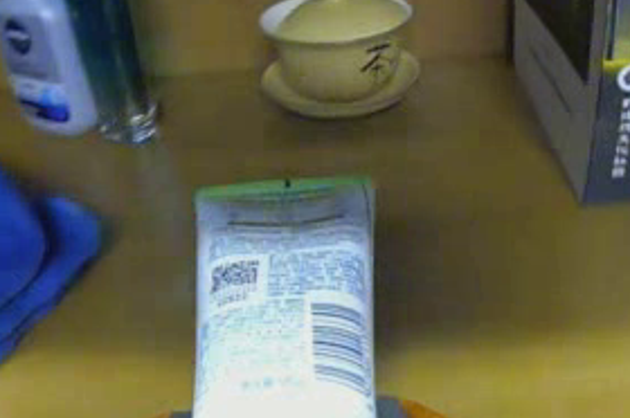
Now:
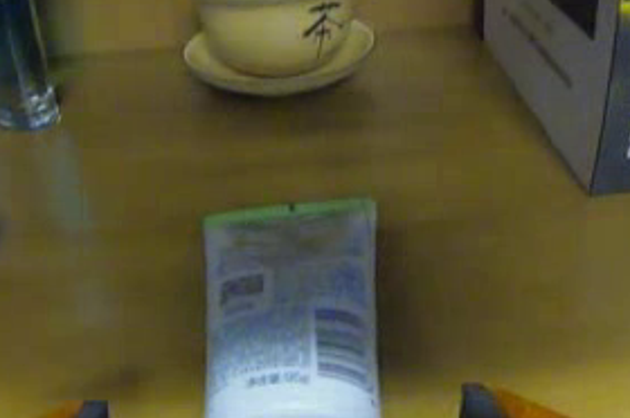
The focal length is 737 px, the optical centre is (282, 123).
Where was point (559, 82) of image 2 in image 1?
[564, 111]
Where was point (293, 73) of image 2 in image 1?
[353, 99]
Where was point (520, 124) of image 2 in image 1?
[536, 143]
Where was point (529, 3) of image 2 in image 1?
[545, 43]
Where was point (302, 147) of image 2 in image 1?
[360, 160]
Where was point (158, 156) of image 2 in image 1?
[245, 167]
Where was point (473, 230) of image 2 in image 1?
[488, 231]
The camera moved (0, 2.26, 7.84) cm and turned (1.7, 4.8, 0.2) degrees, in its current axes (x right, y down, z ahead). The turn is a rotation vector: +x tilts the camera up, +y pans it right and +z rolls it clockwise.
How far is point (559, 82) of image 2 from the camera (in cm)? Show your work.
In image 1: (564, 111)
Lens distortion: too large to triangulate
Depth ~ 27.9 cm
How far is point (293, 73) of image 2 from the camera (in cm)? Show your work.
In image 1: (353, 99)
Lens distortion: too large to triangulate
Depth ~ 33.5 cm
